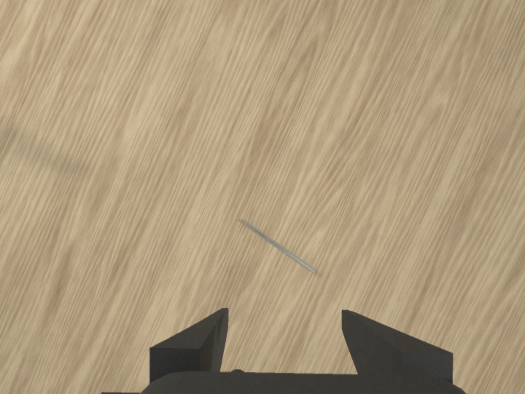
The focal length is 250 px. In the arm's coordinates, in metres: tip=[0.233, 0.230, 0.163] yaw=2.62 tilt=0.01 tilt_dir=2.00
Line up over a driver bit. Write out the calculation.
Driver bit: pixel (280, 246)
Spot straight below the gripper: (275, 263)
Offset right in the image ≈ 0.004 m
Offset up in the image ≈ 0.016 m
Image right, in the arm's axes = (cos(yaw), sin(yaw)) = (cos(2.62), sin(2.62)) = (-0.867, 0.498)
Image up, in the arm's axes = (-sin(yaw), cos(yaw)) = (-0.498, -0.867)
Move = offset right * image right + offset up * image up = 0.004 * (-0.867, 0.498) + 0.016 * (-0.498, -0.867) = (-0.011, -0.012) m
Goal = tip + move = (0.233, 0.230) + (-0.011, -0.012) = (0.222, 0.218) m
Length of the move = sqrt((-0.011)^2 + (-0.012)^2) = 0.016 m
Lined up already (within 0.02 m)? 0.016 < 0.02, so yes
